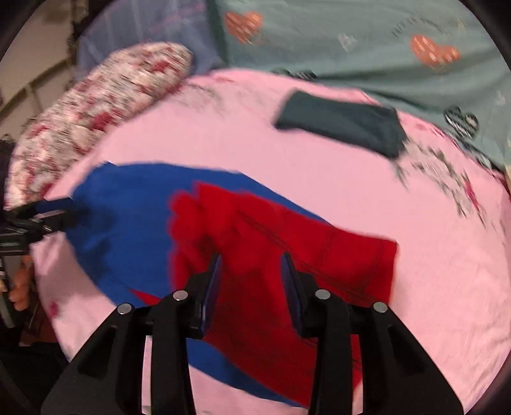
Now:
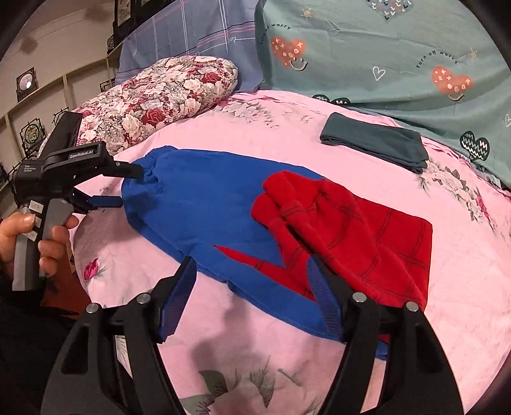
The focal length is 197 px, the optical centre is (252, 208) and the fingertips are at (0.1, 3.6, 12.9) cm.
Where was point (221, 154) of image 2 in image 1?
[154, 166]
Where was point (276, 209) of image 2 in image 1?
[187, 238]
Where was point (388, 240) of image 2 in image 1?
[330, 271]
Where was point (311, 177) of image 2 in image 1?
[236, 188]
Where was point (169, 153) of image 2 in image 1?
[105, 173]
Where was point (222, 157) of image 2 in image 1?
[154, 169]
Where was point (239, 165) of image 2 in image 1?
[169, 178]
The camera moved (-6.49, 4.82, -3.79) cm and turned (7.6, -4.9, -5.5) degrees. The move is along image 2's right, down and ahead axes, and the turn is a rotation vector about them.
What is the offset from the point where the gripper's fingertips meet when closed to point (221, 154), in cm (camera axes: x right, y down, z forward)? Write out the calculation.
Same point in image 1: (154, 166)
Lens distortion: too large to triangulate
Depth by eye: about 30.8 cm
Right of the camera: about -5.0 cm
Down from the camera: about -8.6 cm
Offset = (right, down, depth) - fingertips = (-5.0, -8.6, 30.8) - (0.1, 3.6, 12.9) = (-5.1, -12.2, 17.9) cm
Is that point where the fingertips would close? no
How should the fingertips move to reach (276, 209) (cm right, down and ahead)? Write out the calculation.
Same point in image 1: (187, 238)
Lens distortion: small
With the camera's turn undone = (187, 238) rotated by (-7.6, 4.9, 5.5) degrees = (200, 259)
Disparity in x = 200 - 276 = -76 px
Pixels from centre = 200 - 252 = -52 px
Depth = (focal length * move right - pixels from centre * move ahead) / disparity = (197 * (-6.49) - (-52) * (-3.79)) / (-76) = (-1278.53 - 197.08) / (-76) = -1475.61 / (-76) = 19.4 cm
Right of the camera = (x - centre x) * depth / focal length = (276 - 252) * 19.4 / 197 = 2.4 cm
Down from the camera = (y - centre y) * depth / focal length = (209 - 208) * 19.4 / 197 = 0.1 cm
Offset = (right, down, depth) - fingertips = (2.4, 0.1, 19.4) - (0.1, 3.6, 12.9) = (2.3, -3.5, 6.5) cm
Is that point where the fingertips would close? no
